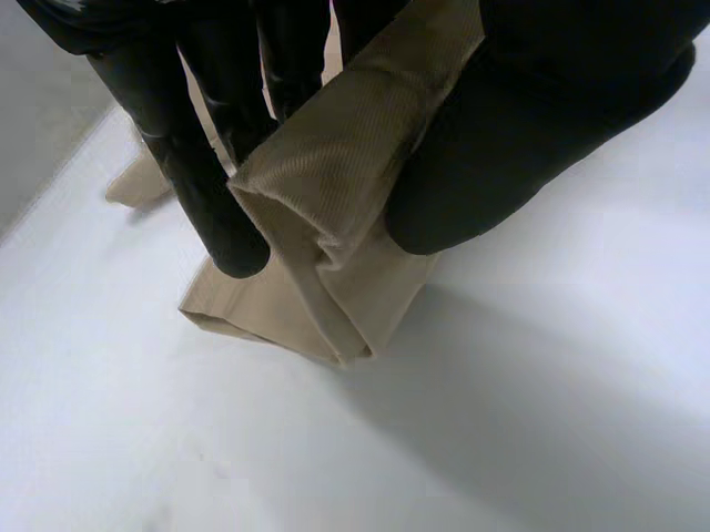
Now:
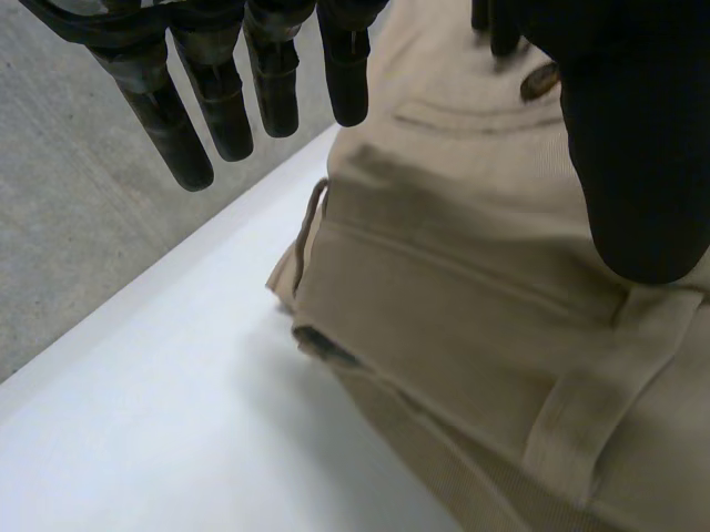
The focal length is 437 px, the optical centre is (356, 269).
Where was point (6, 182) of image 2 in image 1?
out of view
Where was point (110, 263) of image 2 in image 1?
[76, 106]
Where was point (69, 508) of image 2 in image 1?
[158, 245]
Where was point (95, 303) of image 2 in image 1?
[74, 145]
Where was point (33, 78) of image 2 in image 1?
out of view
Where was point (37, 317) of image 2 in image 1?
[27, 163]
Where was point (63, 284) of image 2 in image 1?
[40, 130]
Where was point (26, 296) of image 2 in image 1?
[10, 144]
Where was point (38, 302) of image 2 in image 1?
[23, 148]
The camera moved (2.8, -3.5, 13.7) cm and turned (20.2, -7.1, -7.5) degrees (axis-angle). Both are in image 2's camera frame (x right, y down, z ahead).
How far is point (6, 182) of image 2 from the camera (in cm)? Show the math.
Same point in image 1: out of view, so can't triangulate
Depth by eye ≈ 50.4 cm
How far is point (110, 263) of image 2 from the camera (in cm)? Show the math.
Same point in image 1: (76, 106)
Lens distortion: small
Without the rotation = (76, 106) rotated by (-20.2, 7.1, 7.5) degrees = (174, 245)
Parallax in x = 174 − 110 = 64 px
Pixels from centre = 174 − 356 = -182 px
Depth = (focal length × move right − pixels from centre × move ahead) / parallax = (437 × 2.8 − (-182) × 13.7) / 64 = (1223.6 − (-2493.4)) / 64 = 3717 / 64 = 58.1 cm
